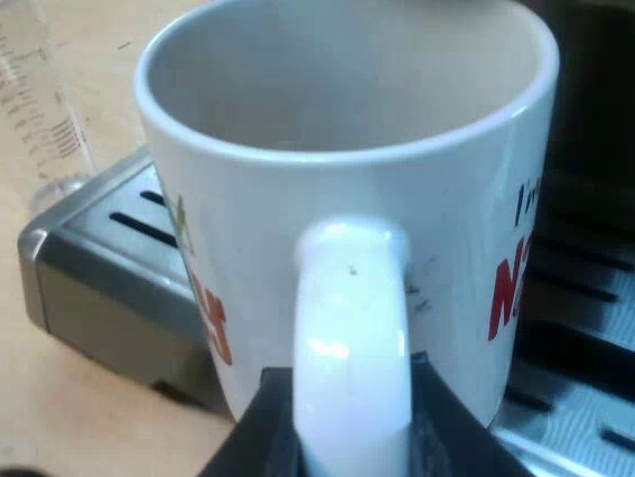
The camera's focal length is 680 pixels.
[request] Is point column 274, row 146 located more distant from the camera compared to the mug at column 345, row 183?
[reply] yes
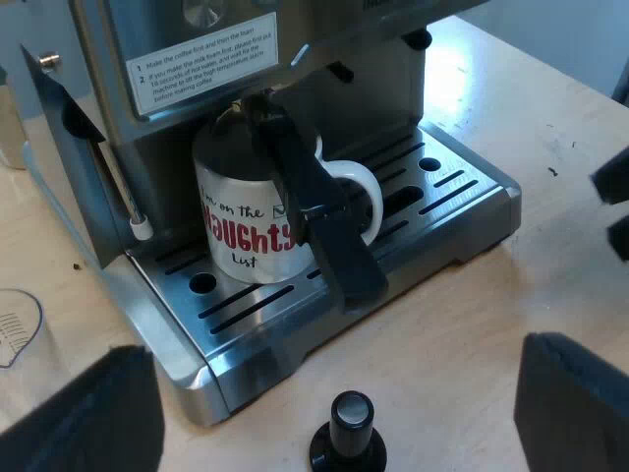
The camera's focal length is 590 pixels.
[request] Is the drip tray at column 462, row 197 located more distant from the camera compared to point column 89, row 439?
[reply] yes
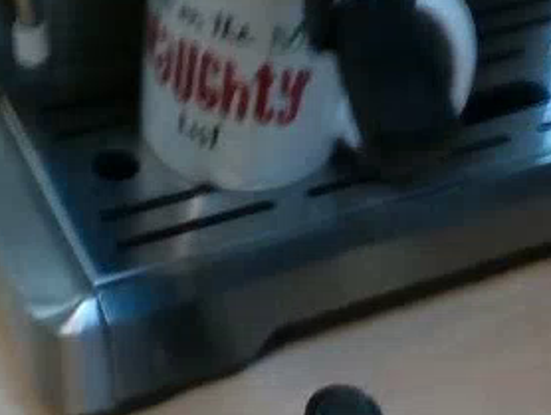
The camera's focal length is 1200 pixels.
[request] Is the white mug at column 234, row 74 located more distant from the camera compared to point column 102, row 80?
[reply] no
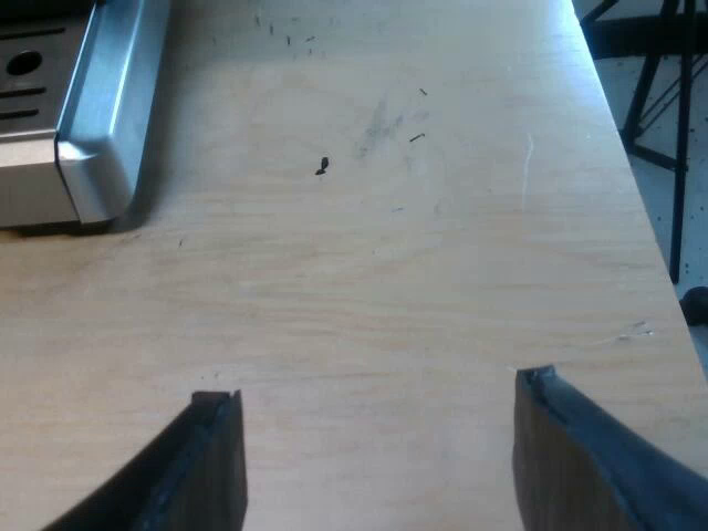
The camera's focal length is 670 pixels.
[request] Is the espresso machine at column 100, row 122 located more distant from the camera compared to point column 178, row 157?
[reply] no
